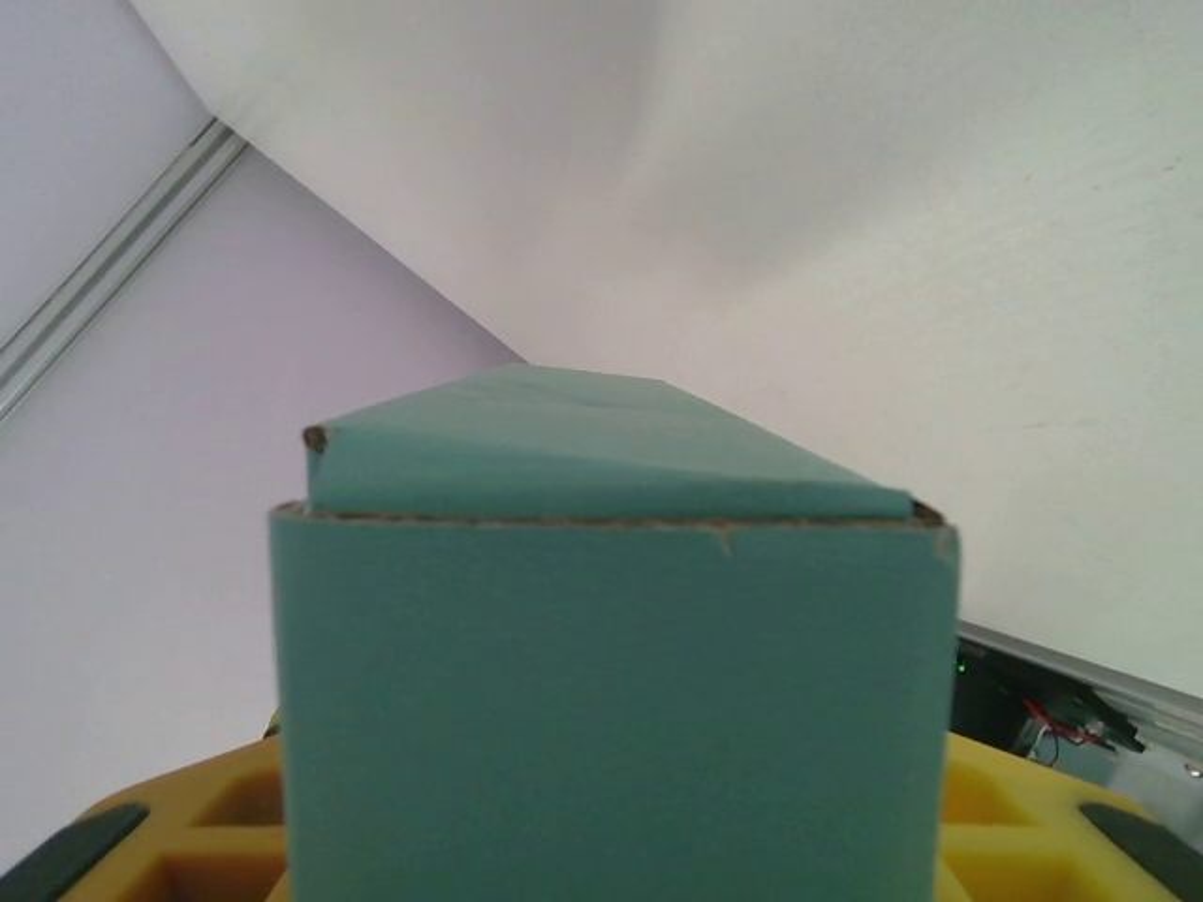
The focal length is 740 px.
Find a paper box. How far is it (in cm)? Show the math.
Position in the image: (611, 698)
Opposite edges: (275, 634), (953, 634)
Size in pixels = 953 − 275 = 678 px
Actual size ≈ 4.5 cm
Depth = focal length × actual size / size in pixels = 740 × 4.5 / 678 = 4.9 cm
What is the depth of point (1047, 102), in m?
0.13
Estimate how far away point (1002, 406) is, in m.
0.23
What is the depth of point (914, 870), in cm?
5.1
